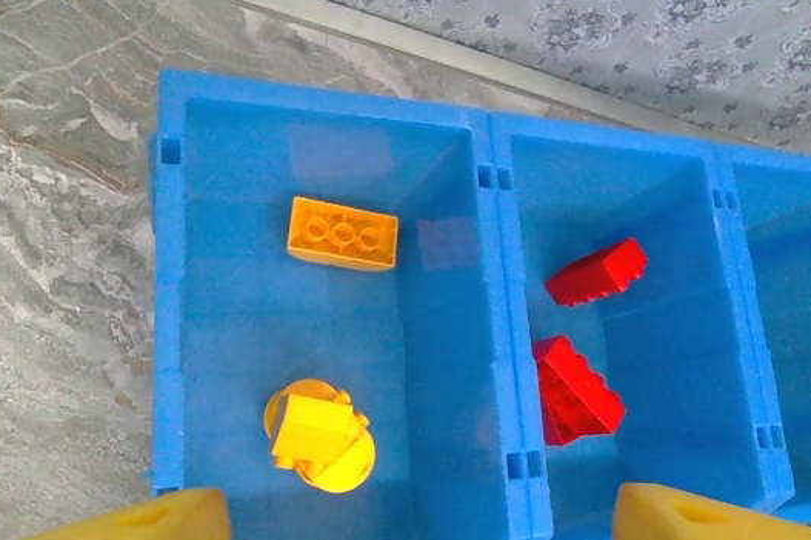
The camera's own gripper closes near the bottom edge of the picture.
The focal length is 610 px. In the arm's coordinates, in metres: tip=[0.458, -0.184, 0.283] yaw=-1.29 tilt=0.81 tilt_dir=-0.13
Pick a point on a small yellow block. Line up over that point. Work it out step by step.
Small yellow block: at (314, 428)
Going straight down, the gripper lands at: (236, 481)
Error right in the image ≈ 0.027 m
Error up in the image ≈ 0.025 m
Image right, in the arm's axes = (cos(yaw), sin(yaw)) = (cos(-1.29), sin(-1.29)) = (0.277, -0.961)
Image up, in the arm's axes = (-sin(yaw), cos(yaw)) = (0.961, 0.277)
Move = error right · image right + error up · image up = 0.027 · (0.277, -0.961) + 0.025 · (0.961, 0.277) = (0.032, -0.019) m
New position = tip + move = (0.458, -0.184) + (0.032, -0.019) = (0.490, -0.203) m
Length of the move = √(0.032² + (-0.019)²) = 0.037 m
Already lined up (within 0.02 m)? 0.037 ≥ 0.02, so no
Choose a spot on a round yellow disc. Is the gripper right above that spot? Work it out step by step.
Round yellow disc: at (347, 477)
Going straight down, the gripper lands at: (236, 481)
Error right in the image ≈ 0.052 m
Error up in the image ≈ 0.003 m
Image right, in the arm's axes = (cos(yaw), sin(yaw)) = (cos(-1.29), sin(-1.29)) = (0.277, -0.961)
Image up, in the arm's axes = (-sin(yaw), cos(yaw)) = (0.961, 0.277)
Move = error right · image right + error up · image up = 0.052 · (0.277, -0.961) + 0.003 · (0.961, 0.277) = (0.017, -0.049) m
New position = tip + move = (0.458, -0.184) + (0.017, -0.049) = (0.475, -0.233) m
Length of the move = √(0.017² + (-0.049)²) = 0.052 m
Lined up (within 0.02 m)? 0.052 ≥ 0.02, so no
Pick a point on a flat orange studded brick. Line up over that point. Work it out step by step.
Flat orange studded brick: at (343, 233)
Going straight down, the gripper lands at: (236, 481)
Error right in the image ≈ 0.050 m
Error up in the image ≈ 0.143 m
Image right, in the arm's axes = (cos(yaw), sin(yaw)) = (cos(-1.29), sin(-1.29)) = (0.277, -0.961)
Image up, in the arm's axes = (-sin(yaw), cos(yaw)) = (0.961, 0.277)
Move = error right · image right + error up · image up = 0.050 · (0.277, -0.961) + 0.143 · (0.961, 0.277) = (0.151, -0.008) m
New position = tip + move = (0.458, -0.184) + (0.151, -0.008) = (0.609, -0.192) m
Length of the move = √(0.151² + (-0.008)²) = 0.151 m
Already lined up (within 0.02 m)? 0.151 ≥ 0.02, so no
